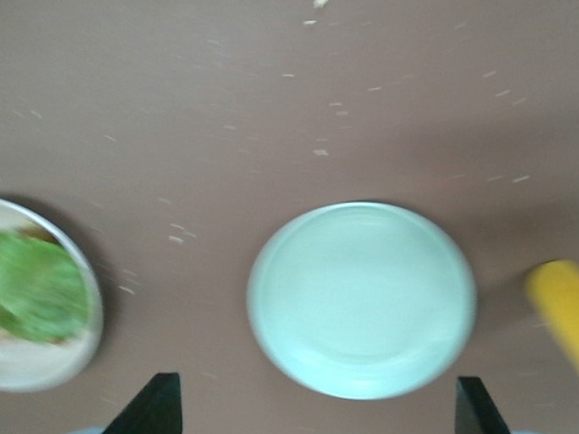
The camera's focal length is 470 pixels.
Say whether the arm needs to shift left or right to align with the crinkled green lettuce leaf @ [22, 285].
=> left
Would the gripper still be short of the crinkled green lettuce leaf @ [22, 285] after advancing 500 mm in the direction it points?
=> no
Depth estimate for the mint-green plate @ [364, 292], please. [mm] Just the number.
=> 453
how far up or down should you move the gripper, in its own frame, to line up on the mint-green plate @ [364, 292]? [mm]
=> 48 down
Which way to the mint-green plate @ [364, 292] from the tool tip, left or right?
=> right
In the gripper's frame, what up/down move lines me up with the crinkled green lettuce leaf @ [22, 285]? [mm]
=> 40 down
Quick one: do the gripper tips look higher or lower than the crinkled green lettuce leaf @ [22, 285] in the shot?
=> lower
